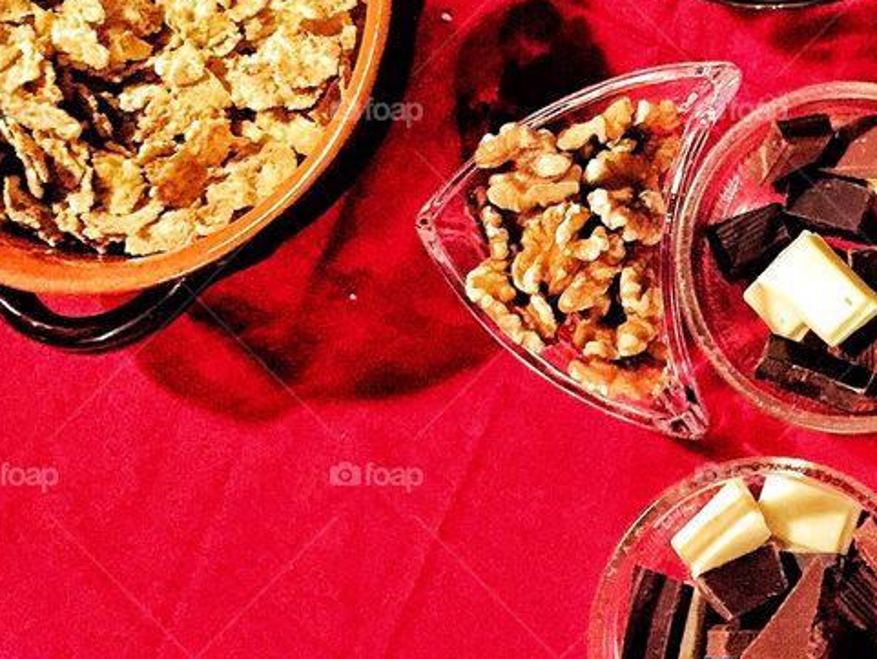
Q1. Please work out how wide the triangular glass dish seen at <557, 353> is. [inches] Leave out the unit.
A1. 3.7

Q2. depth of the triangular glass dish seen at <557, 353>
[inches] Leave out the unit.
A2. 23.6

